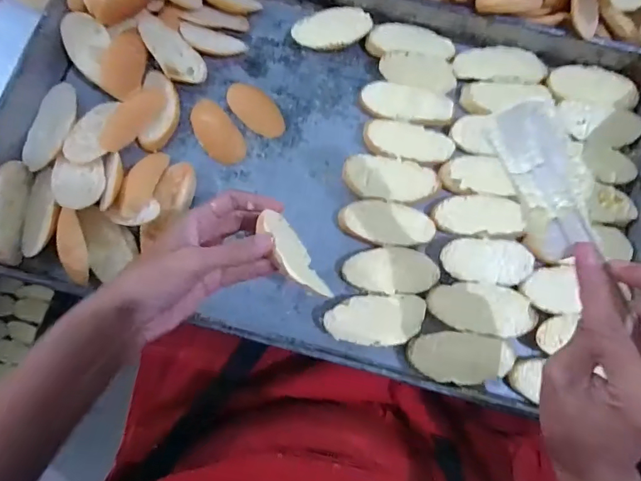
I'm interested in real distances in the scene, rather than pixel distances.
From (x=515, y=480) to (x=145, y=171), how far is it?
1.431 ft

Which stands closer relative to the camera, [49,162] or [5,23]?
[49,162]

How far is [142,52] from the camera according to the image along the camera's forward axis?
44.5 cm

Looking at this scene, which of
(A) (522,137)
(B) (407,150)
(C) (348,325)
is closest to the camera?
(A) (522,137)

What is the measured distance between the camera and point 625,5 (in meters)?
0.409

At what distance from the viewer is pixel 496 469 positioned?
402 millimetres

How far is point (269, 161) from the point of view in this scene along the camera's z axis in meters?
0.452

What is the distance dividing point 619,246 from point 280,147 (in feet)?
1.120

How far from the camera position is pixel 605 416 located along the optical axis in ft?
0.815

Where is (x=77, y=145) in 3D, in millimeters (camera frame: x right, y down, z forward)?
(-235, -92, 426)

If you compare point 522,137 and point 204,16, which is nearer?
point 522,137

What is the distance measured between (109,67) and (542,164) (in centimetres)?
41.0

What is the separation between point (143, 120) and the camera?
1.459ft

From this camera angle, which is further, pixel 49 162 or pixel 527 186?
pixel 49 162

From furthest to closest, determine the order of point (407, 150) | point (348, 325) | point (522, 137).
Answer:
point (407, 150), point (348, 325), point (522, 137)

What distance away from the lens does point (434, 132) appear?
443 mm

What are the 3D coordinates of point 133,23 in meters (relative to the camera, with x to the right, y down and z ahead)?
(-0.198, -0.231, 0.458)

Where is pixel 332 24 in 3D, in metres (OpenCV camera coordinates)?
(0.013, -0.231, 0.460)

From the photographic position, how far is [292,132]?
45.7cm

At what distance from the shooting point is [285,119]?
0.459 metres

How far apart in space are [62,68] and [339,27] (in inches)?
11.43

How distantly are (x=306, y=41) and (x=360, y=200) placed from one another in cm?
18.5

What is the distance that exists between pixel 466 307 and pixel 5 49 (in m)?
0.540
